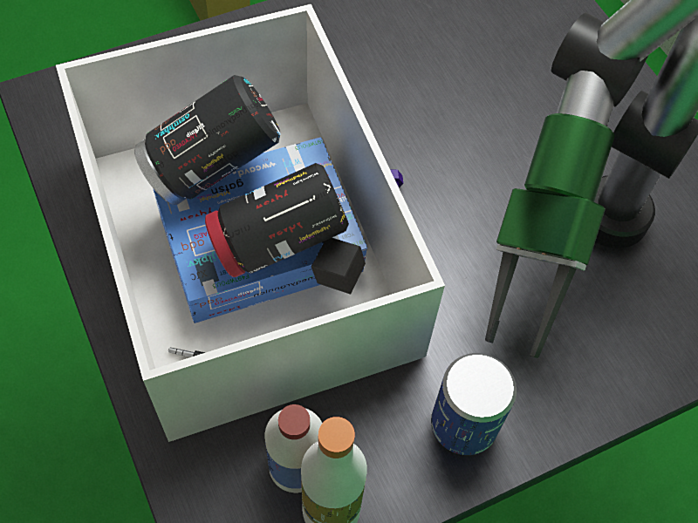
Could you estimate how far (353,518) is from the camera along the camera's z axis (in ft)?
2.943

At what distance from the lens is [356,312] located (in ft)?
2.862

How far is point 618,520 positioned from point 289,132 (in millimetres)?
1188

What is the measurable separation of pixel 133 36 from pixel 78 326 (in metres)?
0.894

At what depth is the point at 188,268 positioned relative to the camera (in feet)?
3.306

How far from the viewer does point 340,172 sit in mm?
1144

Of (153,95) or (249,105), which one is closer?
(249,105)

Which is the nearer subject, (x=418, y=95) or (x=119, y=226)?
(x=119, y=226)

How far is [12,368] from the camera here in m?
2.019

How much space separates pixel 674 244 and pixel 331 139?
44.5 centimetres

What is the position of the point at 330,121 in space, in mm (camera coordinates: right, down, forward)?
(-23, -172, 1119)

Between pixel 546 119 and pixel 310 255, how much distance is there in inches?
11.68

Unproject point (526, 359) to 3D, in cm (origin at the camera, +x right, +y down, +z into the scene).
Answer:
(20.3, 11.2, 104.0)

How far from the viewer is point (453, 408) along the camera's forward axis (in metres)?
0.894

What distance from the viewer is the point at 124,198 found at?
44.39 inches

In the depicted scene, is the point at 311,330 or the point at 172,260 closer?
the point at 311,330

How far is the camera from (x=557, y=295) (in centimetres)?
89.7
